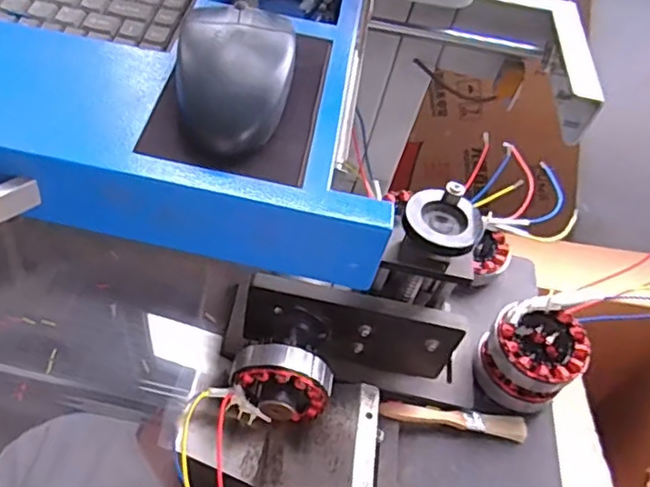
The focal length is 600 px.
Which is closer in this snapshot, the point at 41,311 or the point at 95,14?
the point at 95,14

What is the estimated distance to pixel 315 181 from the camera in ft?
0.936

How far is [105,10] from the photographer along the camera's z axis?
37.9cm

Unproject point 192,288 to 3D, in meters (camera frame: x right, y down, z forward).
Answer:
(-0.149, 0.050, 0.654)

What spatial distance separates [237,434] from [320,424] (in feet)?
0.246

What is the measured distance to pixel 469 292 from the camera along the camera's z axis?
751 millimetres

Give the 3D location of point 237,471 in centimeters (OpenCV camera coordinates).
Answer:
(-7.8, 19.8, 52.0)

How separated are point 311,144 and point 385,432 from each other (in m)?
0.375

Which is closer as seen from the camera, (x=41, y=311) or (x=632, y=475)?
(x=41, y=311)

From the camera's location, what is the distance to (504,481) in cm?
59.9

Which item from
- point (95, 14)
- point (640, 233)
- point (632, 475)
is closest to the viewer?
point (95, 14)

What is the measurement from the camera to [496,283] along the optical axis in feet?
2.494

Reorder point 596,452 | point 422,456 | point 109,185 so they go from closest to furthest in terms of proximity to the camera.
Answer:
point 109,185 < point 422,456 < point 596,452

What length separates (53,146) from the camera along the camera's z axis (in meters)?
0.266

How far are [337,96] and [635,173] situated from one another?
1.296m

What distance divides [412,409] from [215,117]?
41.6 centimetres

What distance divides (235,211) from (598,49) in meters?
1.188

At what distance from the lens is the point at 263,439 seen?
551 mm

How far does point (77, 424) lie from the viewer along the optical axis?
22.79 inches

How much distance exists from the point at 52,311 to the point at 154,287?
110 mm

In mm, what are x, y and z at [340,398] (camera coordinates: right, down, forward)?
(11, 142, 562)

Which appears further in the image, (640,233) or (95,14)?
(640,233)

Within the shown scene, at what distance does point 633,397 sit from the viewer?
1.277 metres
